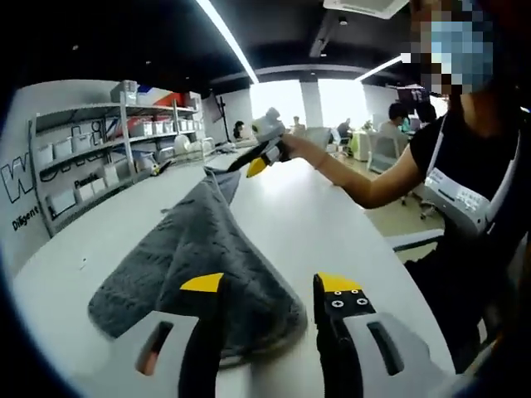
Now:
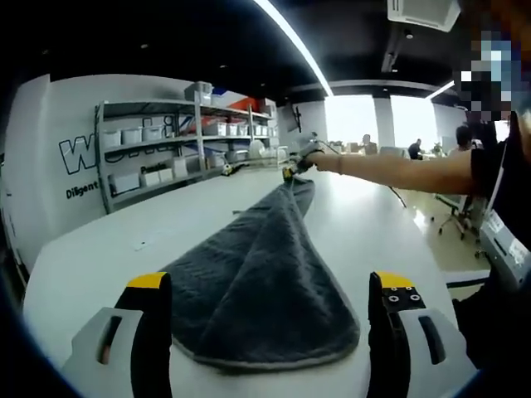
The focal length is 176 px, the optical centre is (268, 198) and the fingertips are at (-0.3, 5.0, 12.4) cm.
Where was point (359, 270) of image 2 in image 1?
[294, 249]
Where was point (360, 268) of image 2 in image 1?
[295, 246]
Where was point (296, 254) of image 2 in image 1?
[223, 242]
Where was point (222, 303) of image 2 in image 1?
[159, 305]
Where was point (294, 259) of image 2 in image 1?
[221, 248]
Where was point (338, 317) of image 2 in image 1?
[278, 301]
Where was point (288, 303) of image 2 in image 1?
[222, 293]
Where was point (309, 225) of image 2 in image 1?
[235, 212]
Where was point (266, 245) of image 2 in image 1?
[193, 238]
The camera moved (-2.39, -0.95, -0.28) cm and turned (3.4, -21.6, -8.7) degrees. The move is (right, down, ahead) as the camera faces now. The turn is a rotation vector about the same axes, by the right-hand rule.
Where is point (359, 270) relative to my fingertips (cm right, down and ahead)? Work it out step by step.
In image 1: (294, 249)
Lens distortion: too large to triangulate
Depth ≈ 21.3 cm
Right of the camera ≈ 13.1 cm
Down from the camera ≈ 10.4 cm
From the fingertips = (right, down, depth) - fingertips = (13.1, 10.4, 21.3) - (-0.3, 5.0, 12.4) = (13.4, 5.4, 8.9) cm
Between the fingers? no
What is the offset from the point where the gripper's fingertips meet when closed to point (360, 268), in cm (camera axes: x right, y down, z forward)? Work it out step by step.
In image 1: (295, 246)
Lens distortion: too large to triangulate
Depth ≈ 21.7 cm
Right of the camera ≈ 13.4 cm
Down from the camera ≈ 10.2 cm
From the fingertips = (right, down, depth) - fingertips = (13.4, 10.2, 21.7) - (-0.3, 5.0, 12.4) = (13.7, 5.2, 9.3) cm
Between the fingers? no
